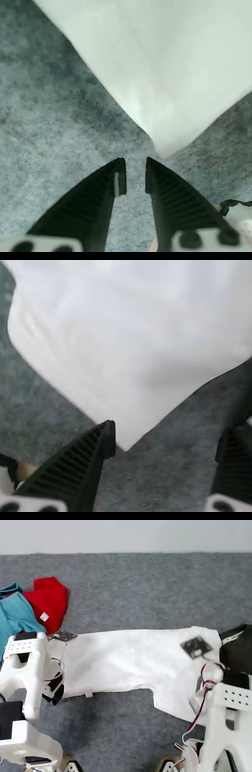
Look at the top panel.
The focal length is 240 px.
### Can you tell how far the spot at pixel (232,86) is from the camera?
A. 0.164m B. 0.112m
B

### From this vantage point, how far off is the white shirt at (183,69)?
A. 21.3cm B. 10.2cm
B

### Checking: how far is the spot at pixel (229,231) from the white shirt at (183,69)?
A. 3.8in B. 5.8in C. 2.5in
C

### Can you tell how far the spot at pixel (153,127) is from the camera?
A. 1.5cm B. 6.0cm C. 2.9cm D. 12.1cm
D

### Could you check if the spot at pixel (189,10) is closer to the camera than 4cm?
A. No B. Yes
A

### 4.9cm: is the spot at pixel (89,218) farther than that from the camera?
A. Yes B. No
A

